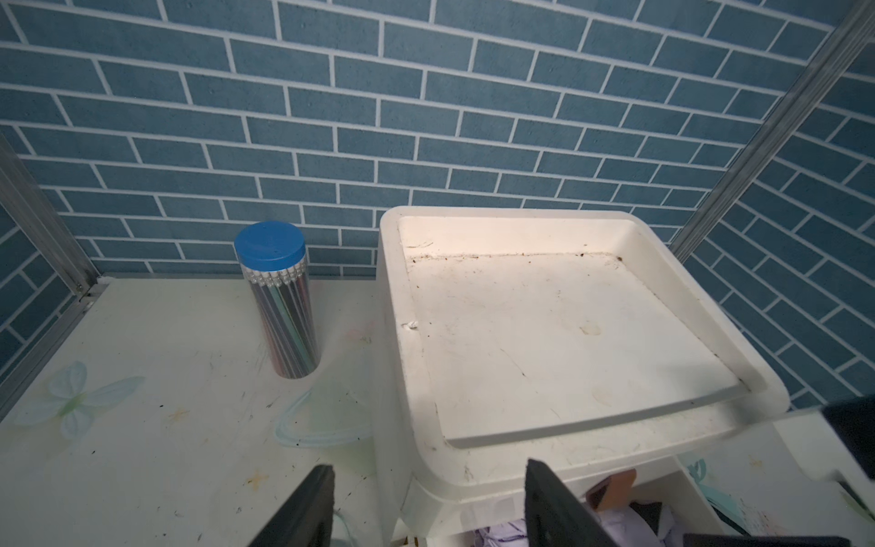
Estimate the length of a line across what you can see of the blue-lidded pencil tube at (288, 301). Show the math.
Physical size: about 20.8 cm
Opposite edges: (262, 222), (312, 371)
Apparent size = sqrt((312 - 262)^2 + (371 - 222)^2) = 157 px
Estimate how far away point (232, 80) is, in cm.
39.6
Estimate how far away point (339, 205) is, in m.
0.528
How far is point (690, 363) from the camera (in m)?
0.234
